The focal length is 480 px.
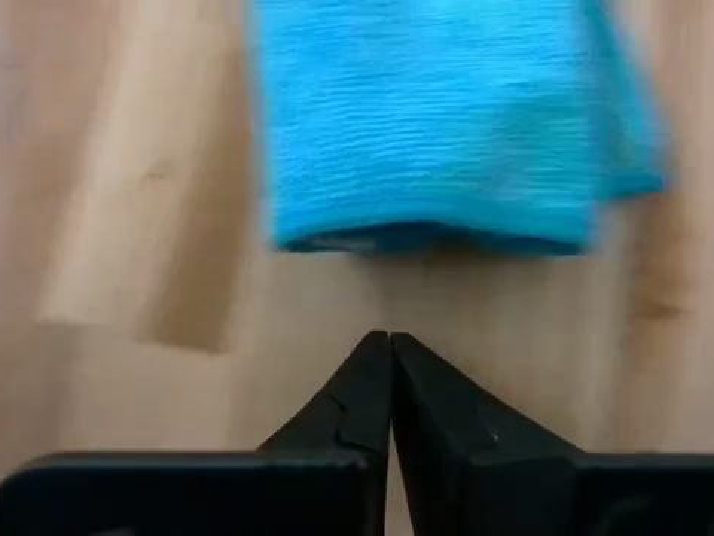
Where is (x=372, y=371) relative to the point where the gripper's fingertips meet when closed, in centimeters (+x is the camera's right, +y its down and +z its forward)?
(-0.7, -0.3, -2.8)

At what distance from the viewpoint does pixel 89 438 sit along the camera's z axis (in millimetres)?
103

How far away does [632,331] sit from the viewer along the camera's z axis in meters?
0.112

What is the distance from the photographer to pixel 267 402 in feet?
0.345

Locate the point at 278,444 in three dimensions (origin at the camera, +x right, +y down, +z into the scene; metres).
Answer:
(-0.009, 0.021, 0.058)

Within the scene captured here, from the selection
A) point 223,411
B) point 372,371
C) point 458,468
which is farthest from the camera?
point 223,411

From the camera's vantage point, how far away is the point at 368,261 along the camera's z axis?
0.110 m

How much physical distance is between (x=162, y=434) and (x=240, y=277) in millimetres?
38

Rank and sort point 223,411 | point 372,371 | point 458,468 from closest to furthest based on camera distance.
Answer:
point 458,468 → point 372,371 → point 223,411

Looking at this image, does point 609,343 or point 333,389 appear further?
point 609,343

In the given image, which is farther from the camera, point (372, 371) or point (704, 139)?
point (704, 139)

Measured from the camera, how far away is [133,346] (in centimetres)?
10.6

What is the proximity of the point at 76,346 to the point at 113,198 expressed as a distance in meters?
0.034

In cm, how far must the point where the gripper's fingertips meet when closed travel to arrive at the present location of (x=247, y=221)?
4.6

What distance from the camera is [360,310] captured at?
109mm

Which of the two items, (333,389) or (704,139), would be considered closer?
(333,389)

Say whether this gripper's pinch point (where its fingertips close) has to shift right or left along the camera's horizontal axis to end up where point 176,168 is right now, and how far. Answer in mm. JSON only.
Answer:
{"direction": "left", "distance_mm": 51}

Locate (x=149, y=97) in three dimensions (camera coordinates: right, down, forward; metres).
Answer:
(-0.050, -0.041, 0.114)

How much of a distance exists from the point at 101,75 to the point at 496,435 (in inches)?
4.61

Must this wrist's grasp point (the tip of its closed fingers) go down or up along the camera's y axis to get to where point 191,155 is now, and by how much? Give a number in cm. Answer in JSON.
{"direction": "up", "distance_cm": 4.6}

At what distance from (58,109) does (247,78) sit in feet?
0.149

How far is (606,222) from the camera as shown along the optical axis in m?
0.113

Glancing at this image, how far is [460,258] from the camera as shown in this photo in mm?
111

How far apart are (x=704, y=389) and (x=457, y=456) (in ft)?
0.282

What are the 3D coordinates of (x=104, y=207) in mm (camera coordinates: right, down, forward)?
(-58, -14, 110)

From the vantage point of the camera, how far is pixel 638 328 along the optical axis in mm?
112
